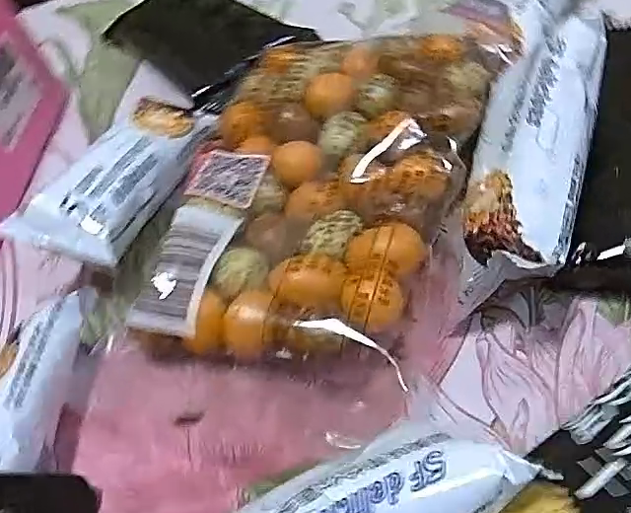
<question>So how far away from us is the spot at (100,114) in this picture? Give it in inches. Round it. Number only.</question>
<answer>13</answer>
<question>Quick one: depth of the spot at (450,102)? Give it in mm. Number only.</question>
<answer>227</answer>
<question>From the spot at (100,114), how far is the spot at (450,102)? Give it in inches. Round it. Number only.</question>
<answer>7</answer>
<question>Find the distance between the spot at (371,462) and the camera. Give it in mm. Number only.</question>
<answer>145</answer>
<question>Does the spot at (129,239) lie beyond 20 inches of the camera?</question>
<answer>Nope</answer>
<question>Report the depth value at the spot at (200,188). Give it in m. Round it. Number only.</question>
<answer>0.22</answer>
